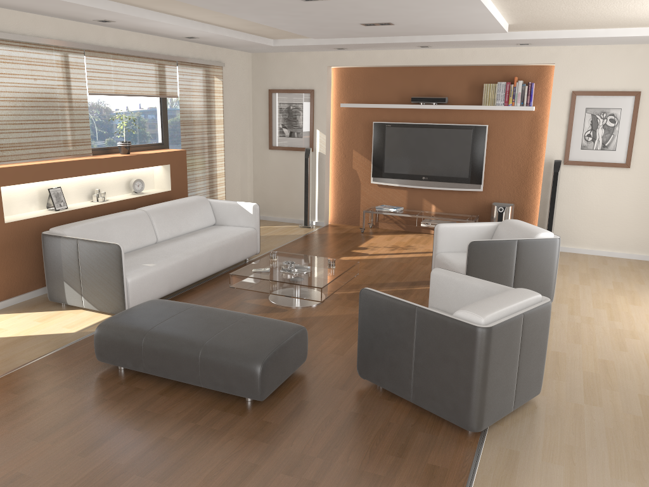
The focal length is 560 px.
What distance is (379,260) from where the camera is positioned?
662 cm

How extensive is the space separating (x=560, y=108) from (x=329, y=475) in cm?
575

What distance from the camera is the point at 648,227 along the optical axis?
6782 mm

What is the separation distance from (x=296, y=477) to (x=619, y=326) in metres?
3.31

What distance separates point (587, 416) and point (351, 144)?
18.7 feet

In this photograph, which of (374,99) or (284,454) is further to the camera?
(374,99)

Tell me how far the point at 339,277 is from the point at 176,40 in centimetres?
380

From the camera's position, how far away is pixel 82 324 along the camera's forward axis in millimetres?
4564

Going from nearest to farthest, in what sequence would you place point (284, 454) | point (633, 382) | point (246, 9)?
point (284, 454) → point (633, 382) → point (246, 9)

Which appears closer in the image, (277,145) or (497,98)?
(497,98)

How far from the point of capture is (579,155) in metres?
6.90

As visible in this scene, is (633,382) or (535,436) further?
(633,382)

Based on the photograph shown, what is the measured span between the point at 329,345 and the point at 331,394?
0.73 meters

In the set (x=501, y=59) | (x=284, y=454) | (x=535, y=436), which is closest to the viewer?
(x=284, y=454)

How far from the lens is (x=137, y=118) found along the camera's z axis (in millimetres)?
6670

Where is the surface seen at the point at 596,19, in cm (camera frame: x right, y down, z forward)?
(254, -209, 525)

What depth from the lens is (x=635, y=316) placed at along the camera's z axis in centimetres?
498

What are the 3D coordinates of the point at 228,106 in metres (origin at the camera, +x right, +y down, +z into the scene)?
(-1.36, -1.94, 7.97)

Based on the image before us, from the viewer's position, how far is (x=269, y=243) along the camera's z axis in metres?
7.35

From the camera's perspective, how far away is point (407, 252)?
702 centimetres

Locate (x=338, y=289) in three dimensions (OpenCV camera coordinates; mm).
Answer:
(121, 409, 5002)

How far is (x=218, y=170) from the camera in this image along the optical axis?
311 inches

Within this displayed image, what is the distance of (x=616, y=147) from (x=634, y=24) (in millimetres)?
1635
